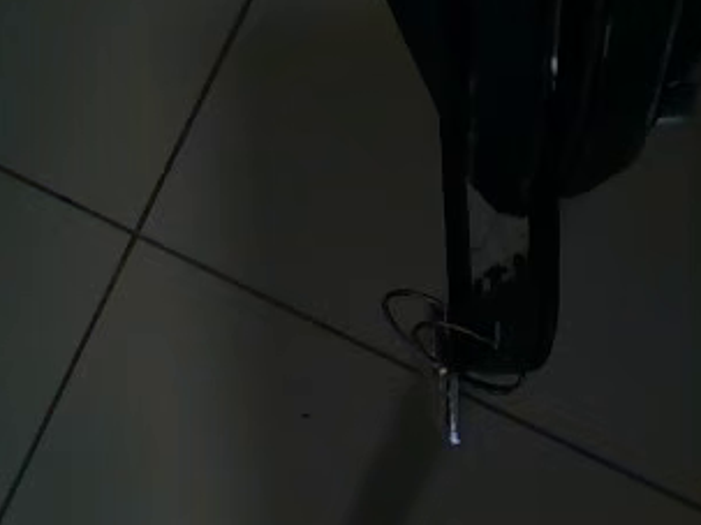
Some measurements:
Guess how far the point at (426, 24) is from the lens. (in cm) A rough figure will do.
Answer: Roughly 8 cm from the viewpoint.
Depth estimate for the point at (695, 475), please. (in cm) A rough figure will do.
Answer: It's 69 cm away.
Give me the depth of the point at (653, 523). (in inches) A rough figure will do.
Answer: 27 in, roughly.
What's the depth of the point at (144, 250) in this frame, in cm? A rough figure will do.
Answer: Its depth is about 71 cm.
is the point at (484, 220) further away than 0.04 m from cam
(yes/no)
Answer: Yes.
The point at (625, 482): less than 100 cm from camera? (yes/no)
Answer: Yes.
